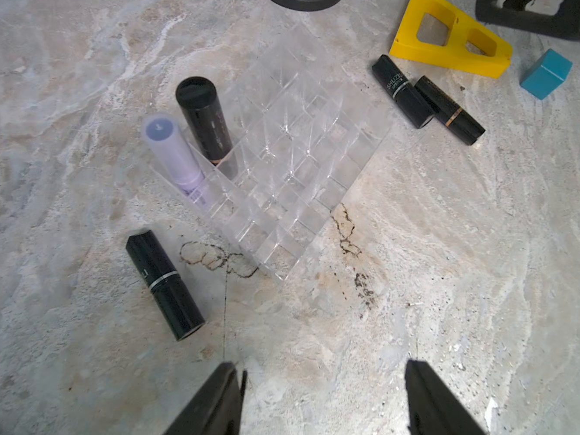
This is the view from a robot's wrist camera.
(1) Should a stitched panorama frame go on the left or right edge to reveal more space on the side of the gripper opposite the loose black lipstick seen at (164,280)?
Solution: right
(2) As the camera sees it, are both 'the gripper isn't left of the loose black lipstick seen at (164,280)' and 'the loose black lipstick seen at (164,280) isn't right of the gripper' true?
Solution: yes
(3) Rotating the image by a half turn, which half holds the lilac lipstick seen at (174,157), left or right?
Solution: right
